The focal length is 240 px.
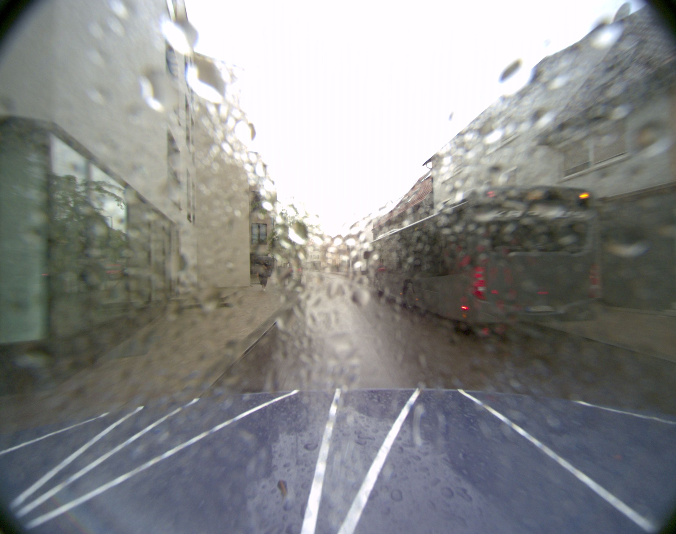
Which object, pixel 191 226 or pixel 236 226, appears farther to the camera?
pixel 236 226

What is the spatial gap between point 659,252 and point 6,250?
12.8 meters

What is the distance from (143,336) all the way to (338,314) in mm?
5228

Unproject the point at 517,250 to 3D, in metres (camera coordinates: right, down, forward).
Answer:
(3.24, -0.35, 4.33)

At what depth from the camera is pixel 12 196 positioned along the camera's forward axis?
9.71 ft

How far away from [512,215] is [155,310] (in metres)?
9.47

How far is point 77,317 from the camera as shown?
3600mm

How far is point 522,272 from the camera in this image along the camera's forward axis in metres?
4.31

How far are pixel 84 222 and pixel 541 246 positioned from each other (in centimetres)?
777

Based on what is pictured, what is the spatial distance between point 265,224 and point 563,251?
25952 mm

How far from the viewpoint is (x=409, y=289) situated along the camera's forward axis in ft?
25.1

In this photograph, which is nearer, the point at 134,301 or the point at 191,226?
the point at 134,301

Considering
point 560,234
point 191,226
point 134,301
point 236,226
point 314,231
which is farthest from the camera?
point 314,231

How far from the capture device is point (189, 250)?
11.7 meters

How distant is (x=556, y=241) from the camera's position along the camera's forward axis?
441cm

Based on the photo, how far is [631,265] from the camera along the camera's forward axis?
671 centimetres

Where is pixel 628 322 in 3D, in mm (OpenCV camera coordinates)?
(7132, 1309, 5857)

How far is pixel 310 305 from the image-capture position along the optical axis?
399 inches

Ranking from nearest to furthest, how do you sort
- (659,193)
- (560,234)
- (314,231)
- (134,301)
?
(560,234) → (659,193) → (134,301) → (314,231)

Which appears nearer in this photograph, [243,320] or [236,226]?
[243,320]

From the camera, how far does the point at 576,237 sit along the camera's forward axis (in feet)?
14.9

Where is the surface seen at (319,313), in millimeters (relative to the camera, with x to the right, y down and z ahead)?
(-699, 1560, 8515)

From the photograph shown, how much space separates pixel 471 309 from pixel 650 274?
20.2 feet
